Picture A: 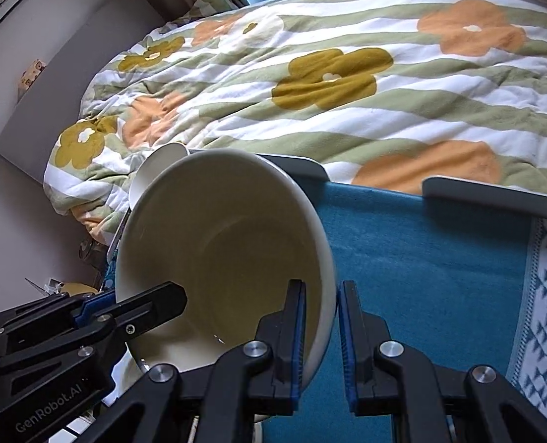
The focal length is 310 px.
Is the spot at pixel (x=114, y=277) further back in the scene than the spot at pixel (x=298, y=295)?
yes

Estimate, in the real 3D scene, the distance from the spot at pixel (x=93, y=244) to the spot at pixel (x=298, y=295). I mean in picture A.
about 1449 mm

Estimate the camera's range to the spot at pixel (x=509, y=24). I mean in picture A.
about 479 mm

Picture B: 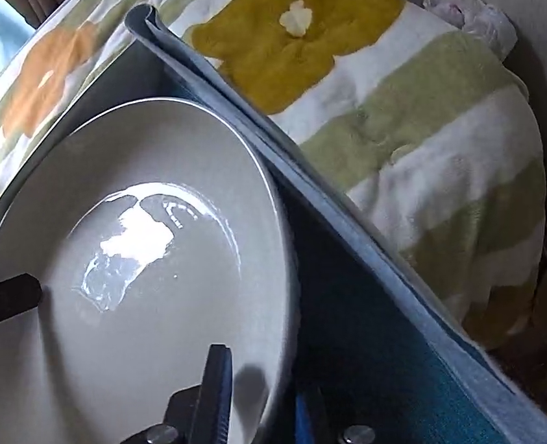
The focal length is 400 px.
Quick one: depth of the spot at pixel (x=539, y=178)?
about 334 mm

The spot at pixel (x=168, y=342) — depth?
about 144 mm

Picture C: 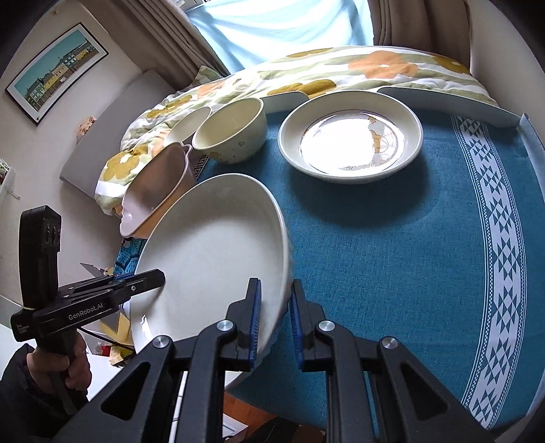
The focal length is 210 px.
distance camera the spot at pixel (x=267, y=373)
about 153 mm

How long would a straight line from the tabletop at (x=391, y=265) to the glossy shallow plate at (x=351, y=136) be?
about 162 mm

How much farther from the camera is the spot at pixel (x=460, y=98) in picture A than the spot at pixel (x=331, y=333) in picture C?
410 mm

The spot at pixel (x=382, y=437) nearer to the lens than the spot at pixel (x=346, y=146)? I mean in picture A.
yes

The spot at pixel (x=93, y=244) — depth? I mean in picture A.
about 1261 mm

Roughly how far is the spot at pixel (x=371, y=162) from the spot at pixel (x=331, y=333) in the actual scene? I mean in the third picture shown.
about 190 mm

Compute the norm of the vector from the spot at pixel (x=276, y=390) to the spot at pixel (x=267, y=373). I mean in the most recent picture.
about 18 mm

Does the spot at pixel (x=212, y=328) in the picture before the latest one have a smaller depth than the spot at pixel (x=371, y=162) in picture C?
yes

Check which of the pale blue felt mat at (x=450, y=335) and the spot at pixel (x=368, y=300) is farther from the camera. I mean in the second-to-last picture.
the spot at pixel (x=368, y=300)

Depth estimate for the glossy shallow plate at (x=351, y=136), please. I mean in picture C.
about 225 mm

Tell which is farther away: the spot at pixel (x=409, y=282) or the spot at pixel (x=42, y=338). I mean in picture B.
the spot at pixel (x=42, y=338)

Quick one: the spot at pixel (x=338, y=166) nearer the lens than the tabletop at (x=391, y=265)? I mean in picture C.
no

